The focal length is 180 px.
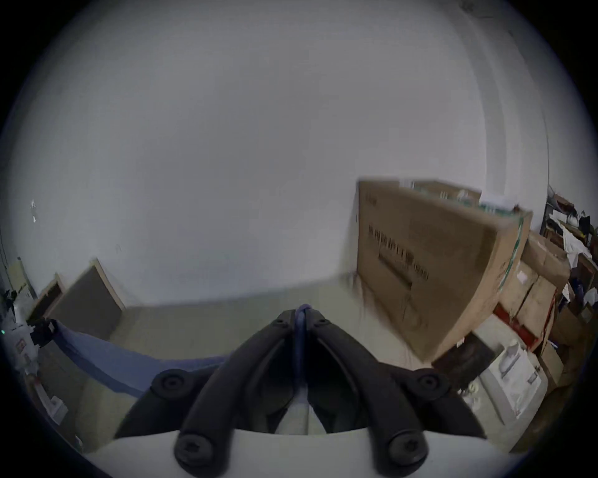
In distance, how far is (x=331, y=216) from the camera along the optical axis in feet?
2.496

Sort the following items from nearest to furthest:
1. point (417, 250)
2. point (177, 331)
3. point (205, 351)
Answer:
point (417, 250) < point (205, 351) < point (177, 331)

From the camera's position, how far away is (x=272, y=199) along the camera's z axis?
2.249 ft

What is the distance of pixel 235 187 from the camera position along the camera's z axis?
0.637 metres

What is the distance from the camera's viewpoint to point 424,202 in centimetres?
38.5

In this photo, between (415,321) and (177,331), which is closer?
(415,321)

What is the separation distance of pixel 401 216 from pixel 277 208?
46.2 centimetres

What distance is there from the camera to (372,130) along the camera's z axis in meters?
0.628

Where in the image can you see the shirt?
(106, 358)

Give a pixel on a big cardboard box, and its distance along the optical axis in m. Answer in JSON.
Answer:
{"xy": [430, 258], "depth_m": 0.388}

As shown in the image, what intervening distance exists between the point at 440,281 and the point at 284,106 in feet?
2.499

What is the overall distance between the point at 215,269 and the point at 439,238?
855 millimetres

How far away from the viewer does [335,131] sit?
0.612m

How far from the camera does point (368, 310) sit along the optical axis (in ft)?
2.163

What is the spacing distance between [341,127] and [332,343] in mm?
749

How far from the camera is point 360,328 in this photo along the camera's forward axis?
583mm

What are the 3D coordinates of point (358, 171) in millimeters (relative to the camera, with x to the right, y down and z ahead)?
(258, -293, 698)

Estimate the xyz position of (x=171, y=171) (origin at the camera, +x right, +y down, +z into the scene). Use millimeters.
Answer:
(-506, -272, 552)

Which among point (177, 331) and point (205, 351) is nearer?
point (205, 351)
